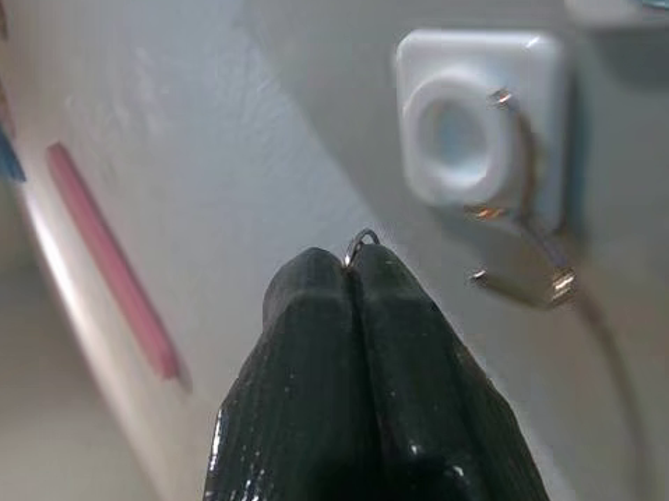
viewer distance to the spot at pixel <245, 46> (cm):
18.1
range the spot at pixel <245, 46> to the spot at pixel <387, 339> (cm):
14.1
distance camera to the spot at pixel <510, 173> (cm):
10.5
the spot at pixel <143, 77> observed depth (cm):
27.2
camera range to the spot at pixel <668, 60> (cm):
8.2
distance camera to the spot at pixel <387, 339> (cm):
6.9
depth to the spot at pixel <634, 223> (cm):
9.9
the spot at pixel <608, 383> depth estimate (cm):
11.5
